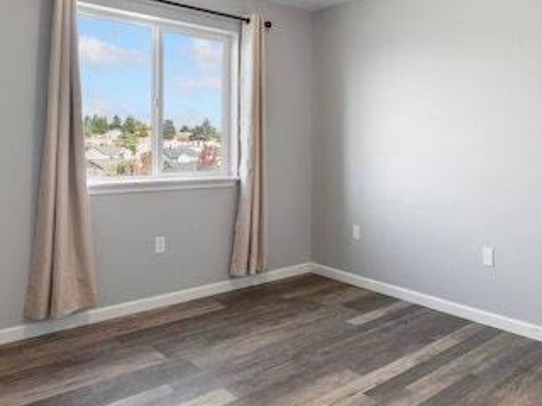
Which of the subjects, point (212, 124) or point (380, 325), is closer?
point (380, 325)

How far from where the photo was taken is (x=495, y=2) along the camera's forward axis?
2.88 metres

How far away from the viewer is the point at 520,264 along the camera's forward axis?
9.54 ft

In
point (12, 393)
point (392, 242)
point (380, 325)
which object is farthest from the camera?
point (392, 242)

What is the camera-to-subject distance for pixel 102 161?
354 centimetres

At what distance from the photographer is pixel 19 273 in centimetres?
325

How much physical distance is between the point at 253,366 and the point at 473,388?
1.13m

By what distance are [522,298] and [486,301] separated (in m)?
0.26

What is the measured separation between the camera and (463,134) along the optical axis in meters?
3.17

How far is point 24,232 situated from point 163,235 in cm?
87

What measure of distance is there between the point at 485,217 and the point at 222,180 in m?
2.00

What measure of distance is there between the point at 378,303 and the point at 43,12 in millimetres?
2927

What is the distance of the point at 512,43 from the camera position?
2.81m

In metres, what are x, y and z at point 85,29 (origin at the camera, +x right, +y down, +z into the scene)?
(-1.21, -1.17, 3.42)

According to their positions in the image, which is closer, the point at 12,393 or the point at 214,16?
the point at 12,393

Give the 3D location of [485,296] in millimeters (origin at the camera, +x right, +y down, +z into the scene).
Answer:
(1417, 618, 3144)

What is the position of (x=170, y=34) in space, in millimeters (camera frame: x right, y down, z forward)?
(-731, -1267, 3735)

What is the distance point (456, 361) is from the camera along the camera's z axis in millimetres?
2662

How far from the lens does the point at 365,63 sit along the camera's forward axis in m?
3.89

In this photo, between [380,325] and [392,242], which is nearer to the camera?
[380,325]

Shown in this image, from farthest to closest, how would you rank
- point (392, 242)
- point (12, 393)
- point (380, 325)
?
point (392, 242), point (380, 325), point (12, 393)

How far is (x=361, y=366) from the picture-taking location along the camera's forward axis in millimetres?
2670

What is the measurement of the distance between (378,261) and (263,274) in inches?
39.0
